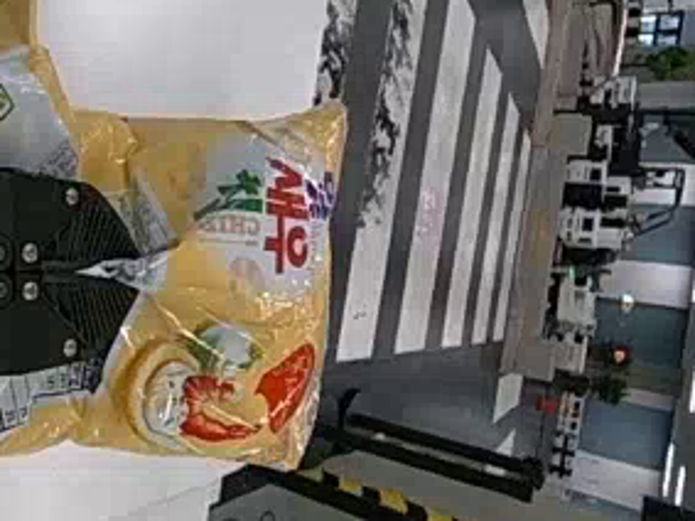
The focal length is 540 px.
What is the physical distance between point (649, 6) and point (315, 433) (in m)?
13.319

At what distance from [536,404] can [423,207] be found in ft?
26.356

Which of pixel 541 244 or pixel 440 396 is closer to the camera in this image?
pixel 440 396

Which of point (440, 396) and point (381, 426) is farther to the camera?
point (440, 396)

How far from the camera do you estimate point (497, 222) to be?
5.040m

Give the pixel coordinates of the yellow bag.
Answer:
(249,234)

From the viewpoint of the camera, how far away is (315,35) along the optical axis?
22.19 inches

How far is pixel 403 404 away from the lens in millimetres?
3362

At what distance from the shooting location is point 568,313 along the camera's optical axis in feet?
27.912

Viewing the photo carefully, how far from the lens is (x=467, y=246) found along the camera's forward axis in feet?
13.783

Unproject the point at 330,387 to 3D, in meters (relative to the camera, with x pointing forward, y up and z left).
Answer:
(2.407, -0.573, 0.084)

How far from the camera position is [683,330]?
477.38 inches

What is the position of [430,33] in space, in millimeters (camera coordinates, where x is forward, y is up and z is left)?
(2952, 1234, -444)

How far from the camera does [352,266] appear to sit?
2442mm

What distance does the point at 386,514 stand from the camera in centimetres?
131.3

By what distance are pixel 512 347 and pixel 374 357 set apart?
385.6 centimetres

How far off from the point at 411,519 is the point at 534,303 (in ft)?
19.926

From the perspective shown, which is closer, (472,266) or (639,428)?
(472,266)
